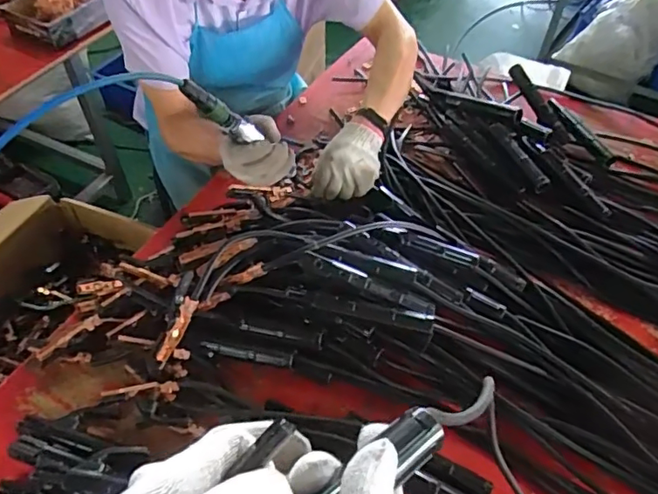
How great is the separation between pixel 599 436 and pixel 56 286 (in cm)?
105.8

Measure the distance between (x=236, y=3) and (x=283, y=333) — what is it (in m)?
0.608

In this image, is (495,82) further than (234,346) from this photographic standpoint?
Yes

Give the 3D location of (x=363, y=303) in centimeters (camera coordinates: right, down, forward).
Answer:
(4.5, 7.4, 71.7)

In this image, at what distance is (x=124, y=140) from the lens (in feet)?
7.711

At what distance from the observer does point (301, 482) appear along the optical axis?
0.948 ft

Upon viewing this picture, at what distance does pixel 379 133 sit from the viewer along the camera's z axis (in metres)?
0.936

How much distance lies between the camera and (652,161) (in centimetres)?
106.0

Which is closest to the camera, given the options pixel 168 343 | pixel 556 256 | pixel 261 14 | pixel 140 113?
pixel 168 343

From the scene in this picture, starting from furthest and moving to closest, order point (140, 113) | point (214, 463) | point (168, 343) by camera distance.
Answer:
point (140, 113)
point (168, 343)
point (214, 463)

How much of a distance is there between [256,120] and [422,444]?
1.917 ft

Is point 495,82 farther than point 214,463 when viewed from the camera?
Yes

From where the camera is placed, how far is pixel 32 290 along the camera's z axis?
3.812 feet

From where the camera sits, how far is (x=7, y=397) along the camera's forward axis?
30.34 inches

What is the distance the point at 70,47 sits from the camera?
1.412 metres

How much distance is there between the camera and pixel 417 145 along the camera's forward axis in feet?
3.443

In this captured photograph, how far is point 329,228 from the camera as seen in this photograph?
0.786 m

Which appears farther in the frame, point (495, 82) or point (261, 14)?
point (495, 82)

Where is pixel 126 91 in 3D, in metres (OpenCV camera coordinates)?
(-0.823, -0.634, 2.234)

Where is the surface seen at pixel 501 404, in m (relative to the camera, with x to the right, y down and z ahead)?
(0.227, 0.207, 0.722)

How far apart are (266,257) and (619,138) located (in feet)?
2.564

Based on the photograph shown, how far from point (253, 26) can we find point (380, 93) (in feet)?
0.858

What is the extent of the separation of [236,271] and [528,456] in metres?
0.449
